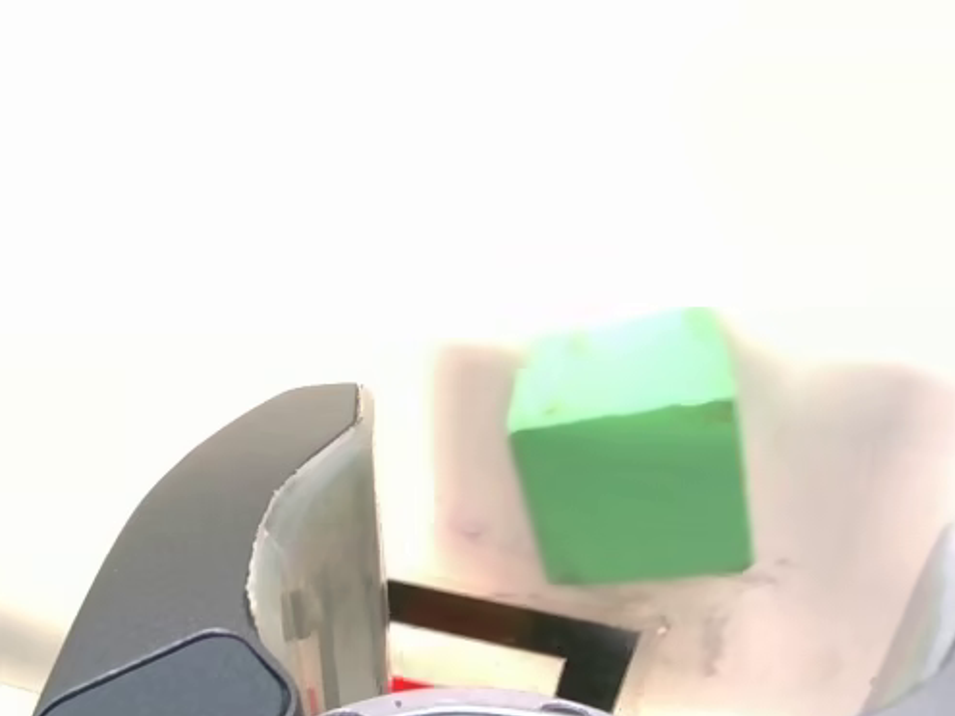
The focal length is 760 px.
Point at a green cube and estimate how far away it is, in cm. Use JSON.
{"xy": [627, 394], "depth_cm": 13.8}
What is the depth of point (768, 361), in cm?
16.1
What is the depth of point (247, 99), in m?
0.159
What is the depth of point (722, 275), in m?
0.154
